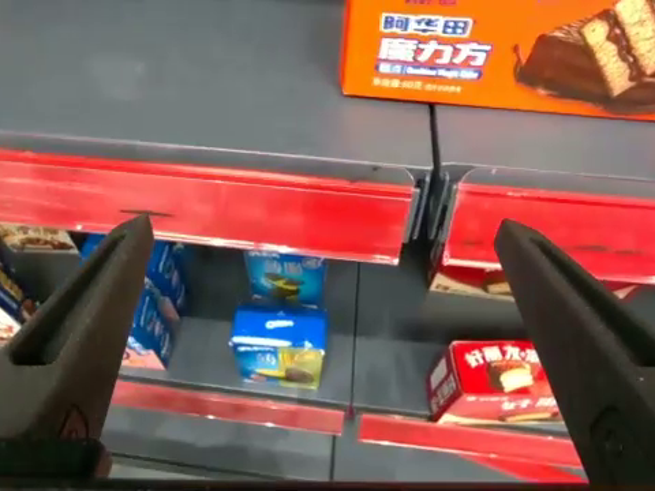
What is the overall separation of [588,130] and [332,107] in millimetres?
125

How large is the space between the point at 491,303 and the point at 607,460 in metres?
0.592

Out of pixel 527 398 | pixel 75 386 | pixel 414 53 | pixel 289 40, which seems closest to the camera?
pixel 75 386

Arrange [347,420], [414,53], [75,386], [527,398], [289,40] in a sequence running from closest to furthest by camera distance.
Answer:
[75,386] < [414,53] < [289,40] < [527,398] < [347,420]

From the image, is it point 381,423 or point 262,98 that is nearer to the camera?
point 262,98

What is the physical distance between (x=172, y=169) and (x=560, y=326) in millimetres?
172

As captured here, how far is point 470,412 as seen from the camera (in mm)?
513

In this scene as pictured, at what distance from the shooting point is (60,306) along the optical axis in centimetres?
8.5

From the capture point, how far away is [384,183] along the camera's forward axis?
20.4cm

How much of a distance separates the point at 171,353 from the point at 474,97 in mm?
496

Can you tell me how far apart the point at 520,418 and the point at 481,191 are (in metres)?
0.423

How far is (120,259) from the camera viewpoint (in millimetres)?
99

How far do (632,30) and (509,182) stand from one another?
77 millimetres

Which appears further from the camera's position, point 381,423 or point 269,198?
point 381,423

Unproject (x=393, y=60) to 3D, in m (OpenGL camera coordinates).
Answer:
(0.030, 0.087, -0.212)

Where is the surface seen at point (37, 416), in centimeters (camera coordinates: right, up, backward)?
(-4.4, -2.6, -6.4)

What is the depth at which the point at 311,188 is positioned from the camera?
205 millimetres

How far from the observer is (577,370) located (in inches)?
3.64

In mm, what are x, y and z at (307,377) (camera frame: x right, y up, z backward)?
(-25, -157, -533)

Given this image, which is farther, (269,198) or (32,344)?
(269,198)

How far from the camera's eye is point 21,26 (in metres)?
0.265

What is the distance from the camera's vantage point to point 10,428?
2.42 inches

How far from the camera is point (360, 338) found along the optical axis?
0.608m
